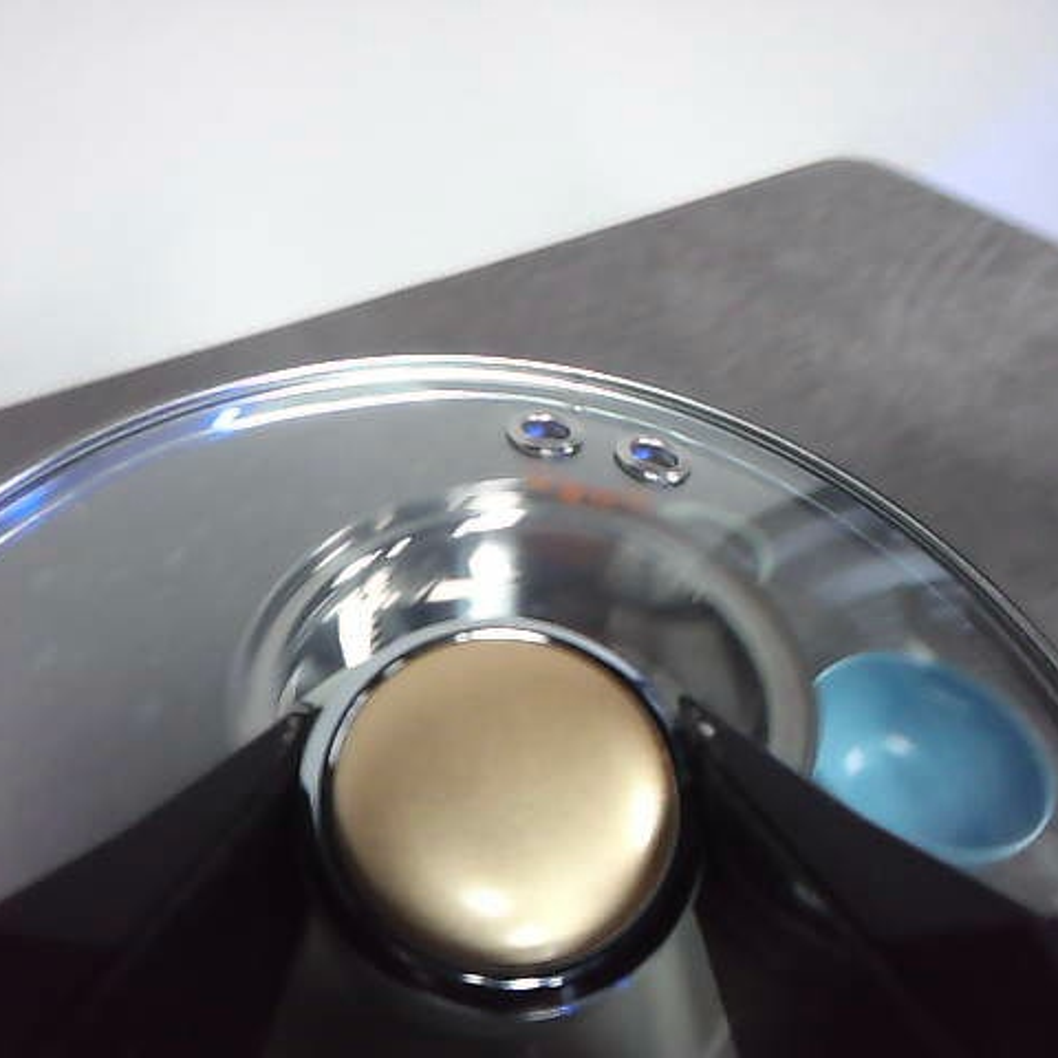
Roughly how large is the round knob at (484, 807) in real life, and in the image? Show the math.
True size ≈ 3.4 cm
Edge pixels: (331, 807), (675, 807)
Apparent size = 675 − 331 = 344 px
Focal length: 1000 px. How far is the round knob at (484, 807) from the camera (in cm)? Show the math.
Distance from the camera = focal length × true size / apparent size = 1000 × 3.4 / 344 = 9.9 cm
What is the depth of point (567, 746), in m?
0.103
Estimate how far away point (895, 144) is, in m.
1.157
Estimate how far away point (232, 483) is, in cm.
20.0
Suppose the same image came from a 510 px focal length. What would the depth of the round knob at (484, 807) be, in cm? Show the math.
Distance from the camera = focal length × true size / apparent size = 510 × 3.4 / 344 = 5.0 cm
